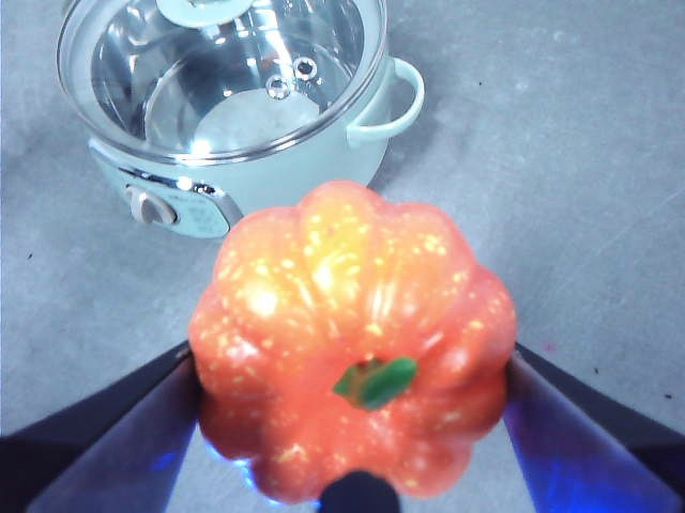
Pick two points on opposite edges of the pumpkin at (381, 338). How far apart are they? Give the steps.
Physical size ≈ 6.9 cm
Edge pixels: (192, 347), (515, 333)
Size in pixels = √((515 - 192)² + (347 - 333)²) = 323 px
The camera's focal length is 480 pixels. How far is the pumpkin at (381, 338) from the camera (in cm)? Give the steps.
Depth = focal length · physical size / size in pixels = 480 · 6.9 / 323 = 10.3 cm
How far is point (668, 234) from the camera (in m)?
0.42
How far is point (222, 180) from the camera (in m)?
0.32
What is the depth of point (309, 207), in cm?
11.0
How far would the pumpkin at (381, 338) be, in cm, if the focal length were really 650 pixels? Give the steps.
Depth = focal length · physical size / size in pixels = 650 · 6.9 / 323 = 13.9 cm
